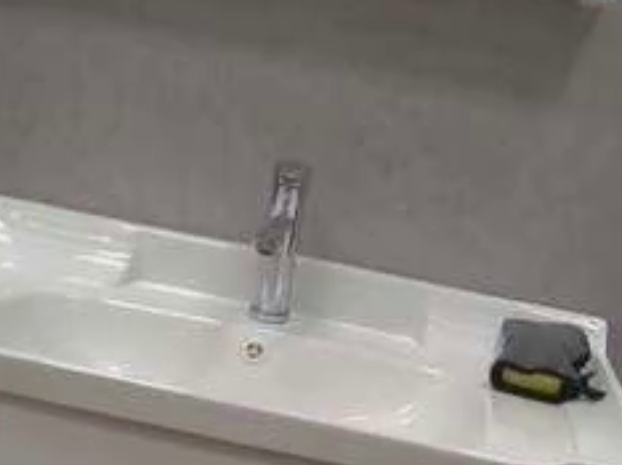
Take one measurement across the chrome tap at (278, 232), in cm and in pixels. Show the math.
Physical span: about 19.3 cm
Edge pixels: (266, 323), (289, 162)
Apparent span = sqrt((289 - 266)^2 + (323 - 162)^2) = 163 px
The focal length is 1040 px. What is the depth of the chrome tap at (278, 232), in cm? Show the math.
Depth = focal length * physical span / apparent span = 1040 * 19.3 / 163 = 123.1 cm
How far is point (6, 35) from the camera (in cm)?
127.3
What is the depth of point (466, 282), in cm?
127.7
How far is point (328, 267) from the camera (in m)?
1.27
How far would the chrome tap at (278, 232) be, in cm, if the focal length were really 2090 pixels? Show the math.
Depth = focal length * physical span / apparent span = 2090 * 19.3 / 163 = 247.5 cm
